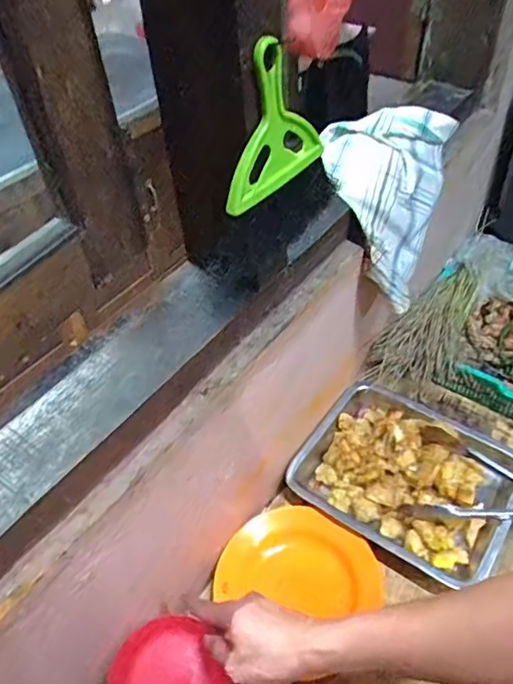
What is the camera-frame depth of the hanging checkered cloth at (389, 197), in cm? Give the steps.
Edge pixels: (448, 115), (397, 312)
Actual span across the view ~ 29.7 cm
Span in the image = sqrt((448 - 397)**2 + (312 - 115)**2) = 203 px
Focal length ~ 540 px
Distance = focal length * actual span / span in the image = 540 * 29.7 / 203 = 79.0 cm
